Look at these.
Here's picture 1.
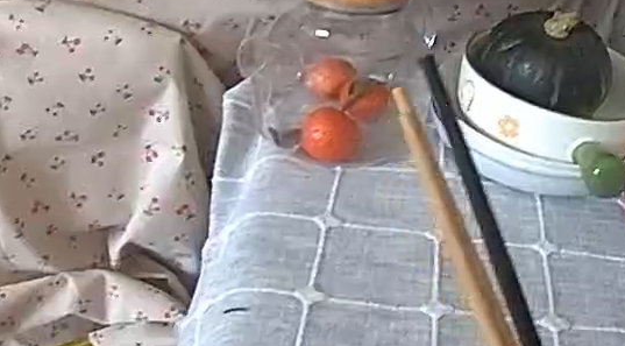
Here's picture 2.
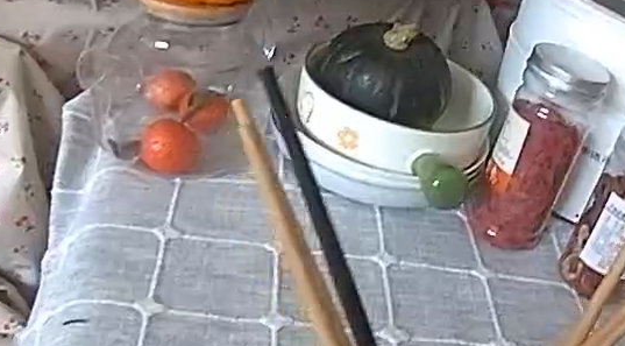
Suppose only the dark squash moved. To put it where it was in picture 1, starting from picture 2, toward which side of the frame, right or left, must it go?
Right.
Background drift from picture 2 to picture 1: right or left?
Right.
